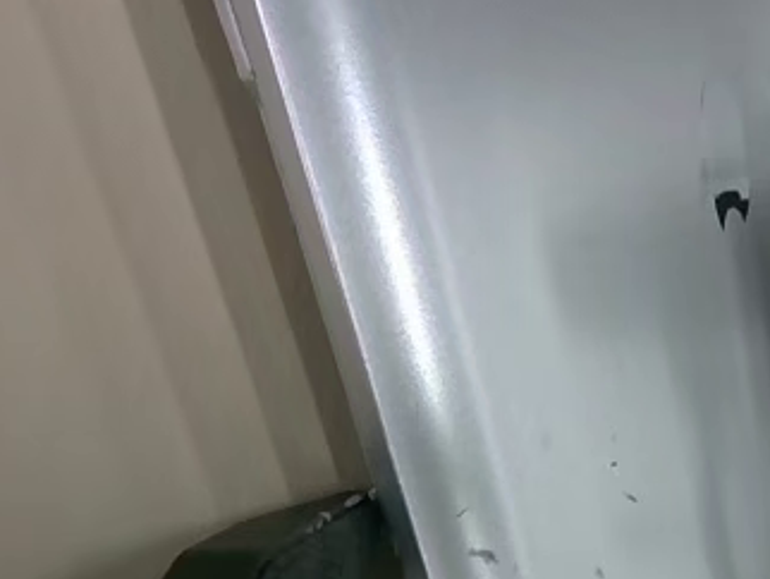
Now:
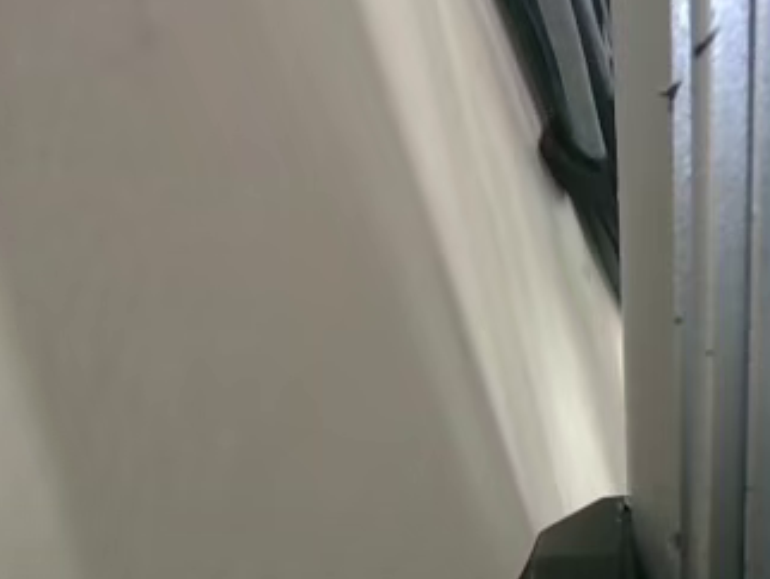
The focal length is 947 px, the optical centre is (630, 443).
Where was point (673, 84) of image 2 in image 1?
moved
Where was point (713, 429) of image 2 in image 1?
moved
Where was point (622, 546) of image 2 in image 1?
on the gripper
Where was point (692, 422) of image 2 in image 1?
moved
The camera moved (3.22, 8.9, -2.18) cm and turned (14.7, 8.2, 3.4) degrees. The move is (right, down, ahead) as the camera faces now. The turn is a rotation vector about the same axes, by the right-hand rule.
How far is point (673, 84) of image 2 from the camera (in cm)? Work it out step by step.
Same point in image 1: it moved, so can't triangulate
Depth ≈ 5.9 cm
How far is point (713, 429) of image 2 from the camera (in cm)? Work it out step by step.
Same point in image 1: it moved, so can't triangulate
Depth ≈ 6.0 cm
